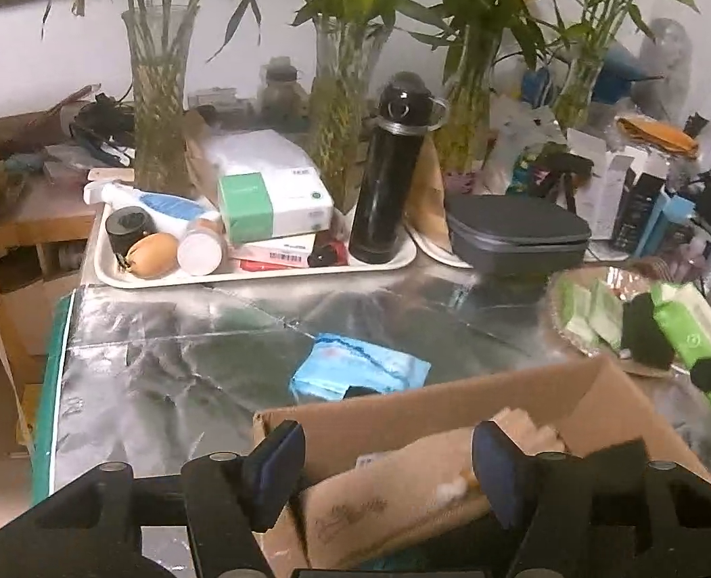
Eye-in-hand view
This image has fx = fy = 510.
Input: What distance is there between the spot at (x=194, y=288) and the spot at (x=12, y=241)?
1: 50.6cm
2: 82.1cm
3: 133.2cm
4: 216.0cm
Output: 1
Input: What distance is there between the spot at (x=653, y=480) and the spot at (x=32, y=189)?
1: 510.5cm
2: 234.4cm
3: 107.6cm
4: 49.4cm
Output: 3
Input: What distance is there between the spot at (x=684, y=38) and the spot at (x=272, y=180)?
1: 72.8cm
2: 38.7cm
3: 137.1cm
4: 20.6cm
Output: 3
